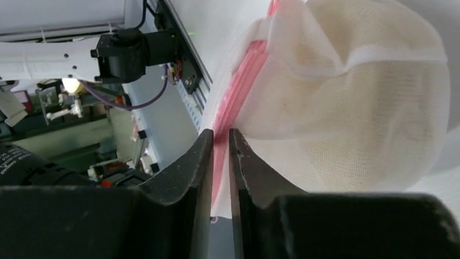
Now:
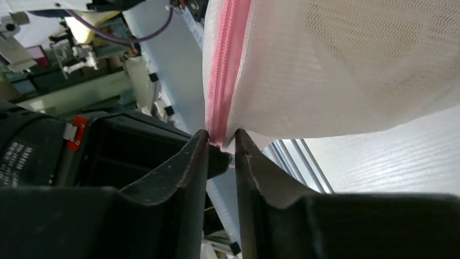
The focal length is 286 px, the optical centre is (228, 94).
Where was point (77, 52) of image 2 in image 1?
[62, 98]
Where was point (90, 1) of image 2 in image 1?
[98, 74]
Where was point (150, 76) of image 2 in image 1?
[139, 132]
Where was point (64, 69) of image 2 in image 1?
[47, 115]
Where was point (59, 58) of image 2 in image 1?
[43, 104]
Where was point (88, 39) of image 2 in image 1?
[77, 90]
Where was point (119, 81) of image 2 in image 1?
[100, 128]
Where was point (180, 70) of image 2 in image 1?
[169, 132]
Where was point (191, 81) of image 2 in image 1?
[179, 143]
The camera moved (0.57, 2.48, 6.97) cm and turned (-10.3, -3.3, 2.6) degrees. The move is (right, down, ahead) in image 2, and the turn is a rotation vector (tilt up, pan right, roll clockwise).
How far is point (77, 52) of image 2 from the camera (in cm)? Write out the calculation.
In image 1: (62, 98)
Lens distortion: small
With the camera's turn undone = (62, 98) rotated by (10.3, 3.3, -2.6) degrees = (81, 54)
Parallax in x = 81 - 77 = 4 px, too small to triangulate
Depth by eye: about 317.2 cm
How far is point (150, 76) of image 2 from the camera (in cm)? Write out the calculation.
In image 1: (139, 132)
Lens distortion: small
With the camera's turn undone = (139, 132) rotated by (10.3, 3.3, -2.6) degrees = (158, 84)
Parallax in x = 158 - 150 = 8 px, too small to triangulate
Depth by eye: about 88.2 cm
